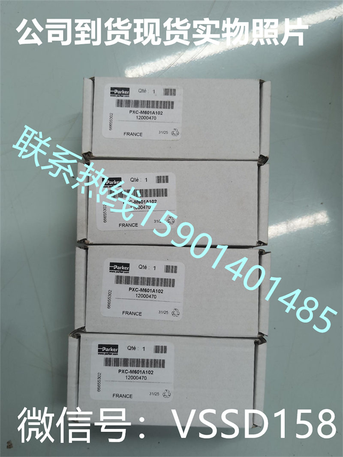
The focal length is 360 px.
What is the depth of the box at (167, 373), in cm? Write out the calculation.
Edges: (67, 376), (265, 383)
Physical span ≈ 17.9 cm
Span in pixels = sqrt((265 - 67)^2 + (383 - 376)^2) = 198 px
Depth = focal length * physical span / span in pixels = 360 * 17.9 / 198 = 32.5 cm
